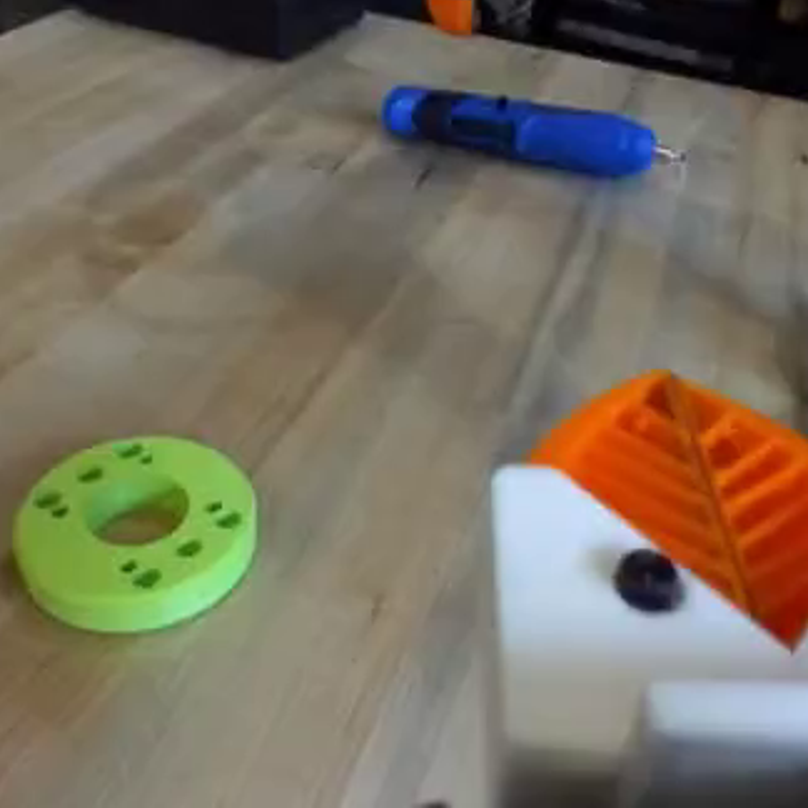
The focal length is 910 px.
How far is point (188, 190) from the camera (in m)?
0.602
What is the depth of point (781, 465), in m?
0.134
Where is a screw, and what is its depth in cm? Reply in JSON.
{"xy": [647, 582], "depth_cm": 11.0}
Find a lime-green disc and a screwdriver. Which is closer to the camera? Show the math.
Lime-green disc: pixel (115, 587), depth ≈ 31.8 cm
Screwdriver: pixel (587, 143), depth ≈ 66.5 cm
Depths: 31.8 < 66.5
Closer to the camera: lime-green disc
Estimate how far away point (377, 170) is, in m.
0.656
